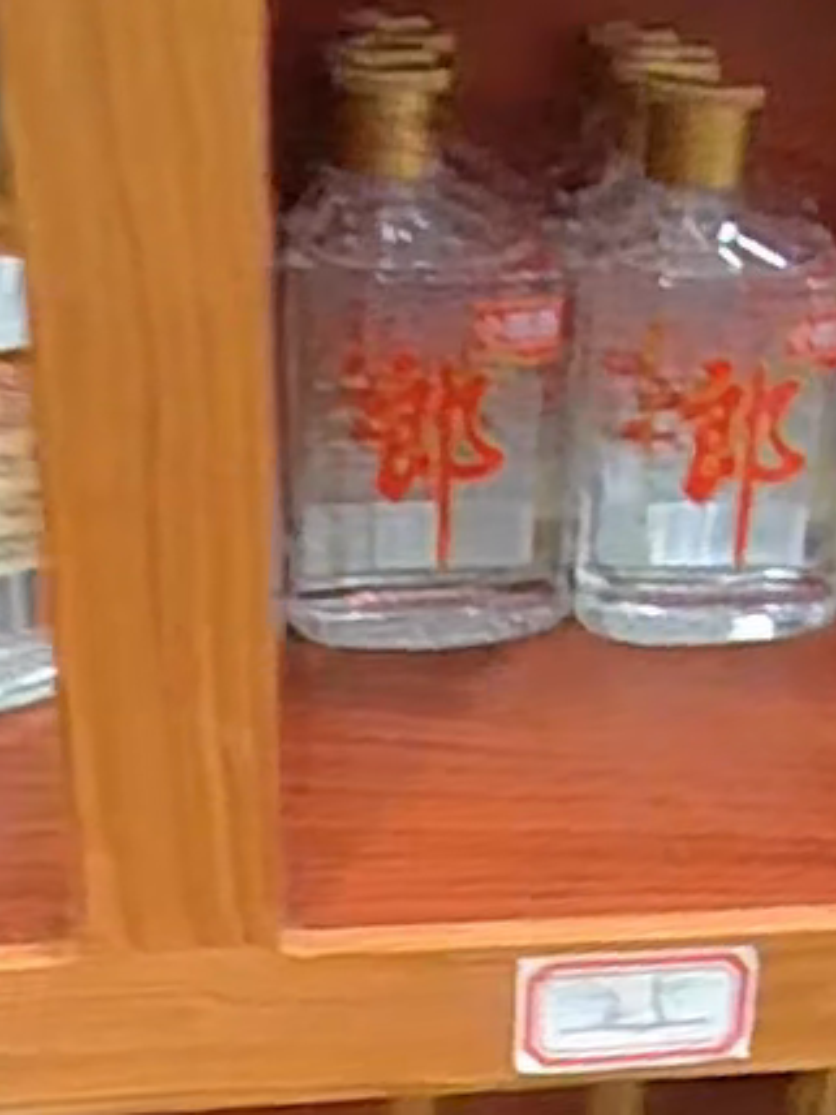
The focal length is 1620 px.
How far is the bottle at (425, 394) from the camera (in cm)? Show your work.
Opposite edges: (417, 69), (425, 650)
True span ≈ 13.2 cm
Apparent span = sqrt((425 - 417)^2 + (650 - 69)^2) = 581 px
Depth = focal length * true span / apparent span = 1620 * 13.2 / 581 = 36.8 cm
